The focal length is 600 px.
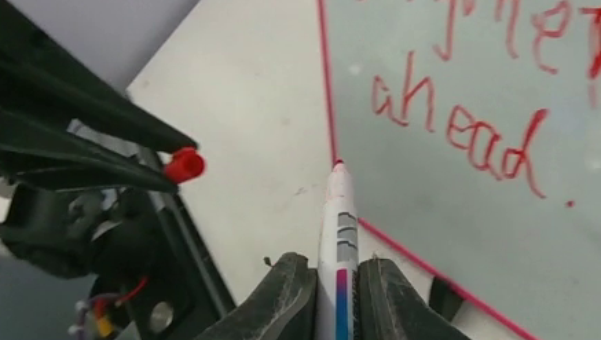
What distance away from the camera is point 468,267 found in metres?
0.35

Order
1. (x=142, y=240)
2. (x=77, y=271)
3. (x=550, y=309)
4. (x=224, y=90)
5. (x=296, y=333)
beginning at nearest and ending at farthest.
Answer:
(x=296, y=333) → (x=550, y=309) → (x=77, y=271) → (x=142, y=240) → (x=224, y=90)

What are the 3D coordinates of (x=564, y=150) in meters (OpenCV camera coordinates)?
(0.121, -0.009, 0.265)

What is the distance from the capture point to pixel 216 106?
66.6 centimetres

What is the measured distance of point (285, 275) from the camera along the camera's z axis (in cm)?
12.2

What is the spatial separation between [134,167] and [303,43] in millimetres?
377

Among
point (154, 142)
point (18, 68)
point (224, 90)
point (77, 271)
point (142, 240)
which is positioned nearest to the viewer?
point (18, 68)

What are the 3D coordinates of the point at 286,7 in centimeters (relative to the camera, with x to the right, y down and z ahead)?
(-1.3, -17.6, 66.0)

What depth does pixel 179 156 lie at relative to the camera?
0.857 ft

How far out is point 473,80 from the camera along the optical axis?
0.30 m

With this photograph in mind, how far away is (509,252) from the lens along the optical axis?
320mm

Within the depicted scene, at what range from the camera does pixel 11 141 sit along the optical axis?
25.1cm

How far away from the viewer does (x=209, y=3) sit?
2.497 feet

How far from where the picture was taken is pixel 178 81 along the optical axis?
734 millimetres

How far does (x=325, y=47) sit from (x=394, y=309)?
0.32 meters

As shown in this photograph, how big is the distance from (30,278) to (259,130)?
1.221ft

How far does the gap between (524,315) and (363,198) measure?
0.15m

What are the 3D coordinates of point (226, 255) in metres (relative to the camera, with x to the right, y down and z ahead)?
(-0.068, 0.080, 0.561)

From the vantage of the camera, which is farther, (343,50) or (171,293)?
(171,293)

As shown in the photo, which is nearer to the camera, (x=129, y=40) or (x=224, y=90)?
(x=224, y=90)

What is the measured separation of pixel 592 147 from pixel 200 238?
0.42m

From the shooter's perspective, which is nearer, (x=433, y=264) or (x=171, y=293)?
(x=433, y=264)

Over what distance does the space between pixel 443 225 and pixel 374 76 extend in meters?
0.10
